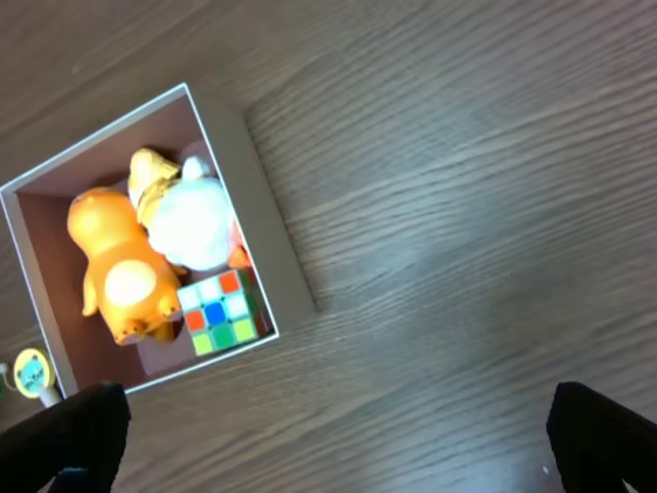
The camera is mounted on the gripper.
The distance from the fingertips to the yellow toy at (130, 281) is 0.314 meters.
Relative to the gripper's fingertips, the box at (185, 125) is positioned 0.126 meters to the left, 0.007 meters up and 0.311 meters forward.
